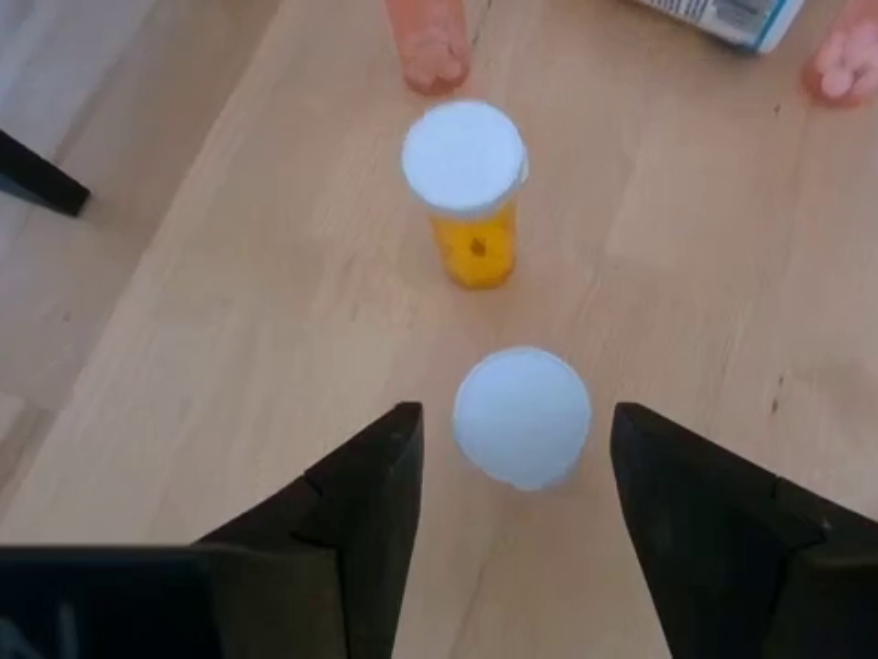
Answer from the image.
For the pink bottle at column 443, row 37 versus the white cap at column 463, row 154 in the camera frame, the vertical direction is up.
In image coordinates, the gripper lies on the following side of the pink bottle at column 443, row 37: right.
